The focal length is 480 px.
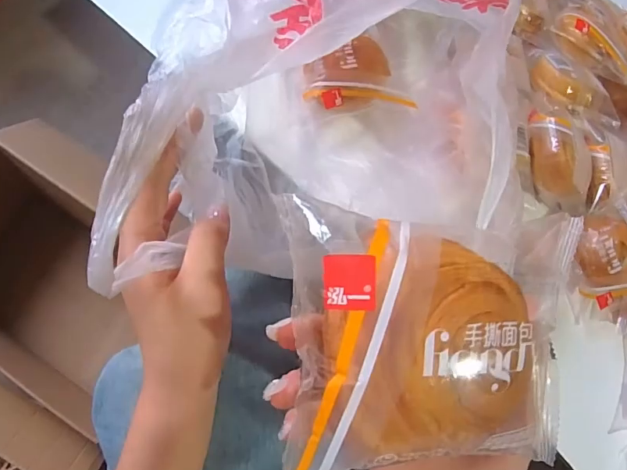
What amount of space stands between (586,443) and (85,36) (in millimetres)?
1137

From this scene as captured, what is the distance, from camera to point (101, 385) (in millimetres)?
303

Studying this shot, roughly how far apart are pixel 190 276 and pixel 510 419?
0.149 metres

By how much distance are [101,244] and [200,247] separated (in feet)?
0.225

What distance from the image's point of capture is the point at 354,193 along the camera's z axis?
0.399 m

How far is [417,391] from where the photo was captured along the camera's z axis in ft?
0.482

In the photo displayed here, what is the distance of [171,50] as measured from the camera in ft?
1.390

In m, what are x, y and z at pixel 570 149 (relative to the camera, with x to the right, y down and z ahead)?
(0.253, -0.091, 0.425)

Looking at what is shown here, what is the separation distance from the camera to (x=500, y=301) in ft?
0.514

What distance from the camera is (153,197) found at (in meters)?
0.234

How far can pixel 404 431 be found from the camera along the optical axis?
150 mm

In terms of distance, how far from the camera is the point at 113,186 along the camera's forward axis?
0.154 m

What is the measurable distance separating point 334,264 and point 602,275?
37.7 cm

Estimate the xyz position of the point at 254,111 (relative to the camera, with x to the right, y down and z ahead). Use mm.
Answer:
(-55, -117, 439)

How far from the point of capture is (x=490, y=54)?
9.80 inches

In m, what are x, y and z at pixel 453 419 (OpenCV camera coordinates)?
(0.048, 0.062, 0.150)

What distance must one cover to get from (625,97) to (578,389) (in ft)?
1.165
